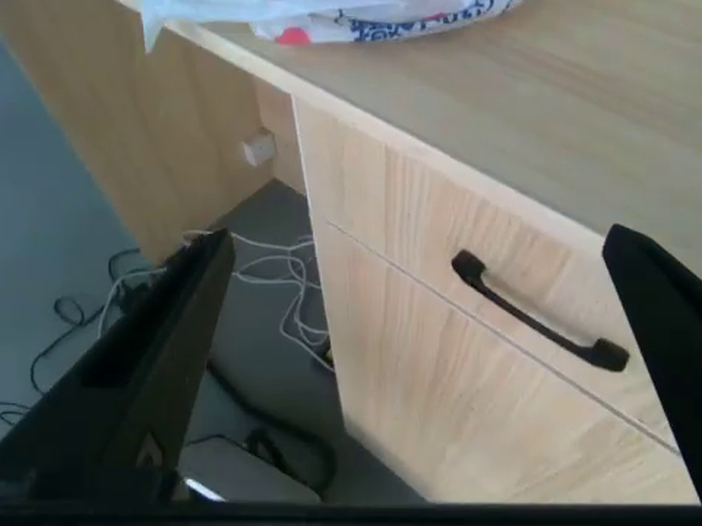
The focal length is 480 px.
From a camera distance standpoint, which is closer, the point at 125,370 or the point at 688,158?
the point at 125,370

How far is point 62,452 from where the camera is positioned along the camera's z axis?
0.212 feet

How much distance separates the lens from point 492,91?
9.26 inches

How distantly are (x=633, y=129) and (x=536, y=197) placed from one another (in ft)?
0.226

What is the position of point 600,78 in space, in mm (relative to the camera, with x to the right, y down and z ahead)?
(129, -96, 236)

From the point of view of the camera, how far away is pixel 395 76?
24.3 cm

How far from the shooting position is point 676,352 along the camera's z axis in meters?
0.089

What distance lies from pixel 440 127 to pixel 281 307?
1015mm

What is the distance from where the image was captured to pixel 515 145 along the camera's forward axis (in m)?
0.216

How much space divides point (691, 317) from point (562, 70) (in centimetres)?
19.7

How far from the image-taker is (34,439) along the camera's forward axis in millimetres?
66

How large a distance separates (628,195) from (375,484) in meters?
0.929

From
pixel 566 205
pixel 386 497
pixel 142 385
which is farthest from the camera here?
pixel 386 497

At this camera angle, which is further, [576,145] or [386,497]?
[386,497]

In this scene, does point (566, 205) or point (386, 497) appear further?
point (386, 497)

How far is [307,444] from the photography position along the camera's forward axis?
104.4 centimetres

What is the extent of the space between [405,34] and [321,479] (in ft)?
3.134

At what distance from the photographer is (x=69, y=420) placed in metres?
0.069

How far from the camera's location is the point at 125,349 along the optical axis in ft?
0.274

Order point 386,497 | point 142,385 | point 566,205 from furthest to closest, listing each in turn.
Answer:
point 386,497, point 566,205, point 142,385

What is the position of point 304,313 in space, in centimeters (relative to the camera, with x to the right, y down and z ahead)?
(-11.0, 12.4, 118.1)

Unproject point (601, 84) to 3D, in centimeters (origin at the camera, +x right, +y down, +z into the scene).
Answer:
(12.9, -9.2, 23.4)

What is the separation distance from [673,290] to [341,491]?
3.340ft
